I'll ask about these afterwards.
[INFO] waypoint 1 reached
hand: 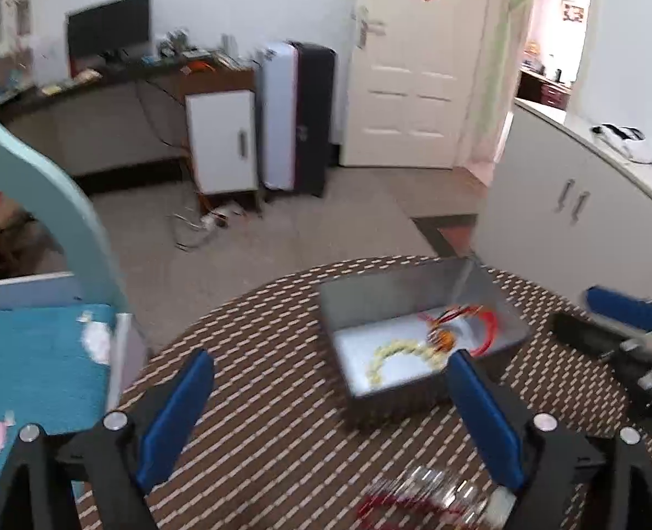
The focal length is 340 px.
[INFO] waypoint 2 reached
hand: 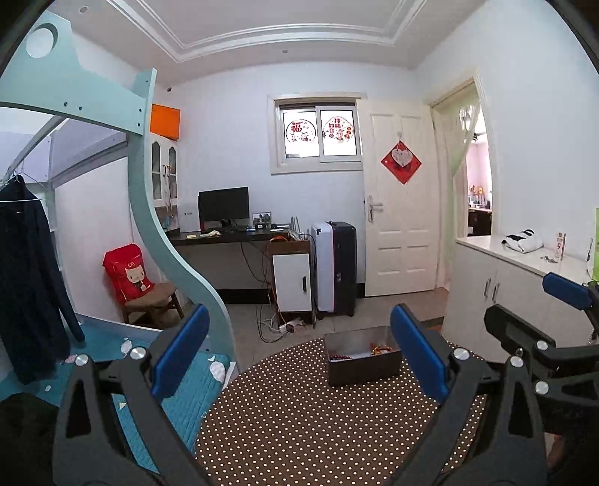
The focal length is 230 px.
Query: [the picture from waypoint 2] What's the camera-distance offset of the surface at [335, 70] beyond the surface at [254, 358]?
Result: 1.8 ft farther.
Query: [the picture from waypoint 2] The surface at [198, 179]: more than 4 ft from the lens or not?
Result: Yes.
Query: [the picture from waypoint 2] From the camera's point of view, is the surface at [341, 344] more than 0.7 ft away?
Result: Yes.
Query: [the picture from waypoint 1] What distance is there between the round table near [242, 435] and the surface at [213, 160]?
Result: My estimate is 4.5 ft.
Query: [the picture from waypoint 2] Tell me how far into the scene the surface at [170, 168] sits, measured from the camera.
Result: Estimated at 6.6 ft.
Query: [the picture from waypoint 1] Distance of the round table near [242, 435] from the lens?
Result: The depth is 0.7 ft.
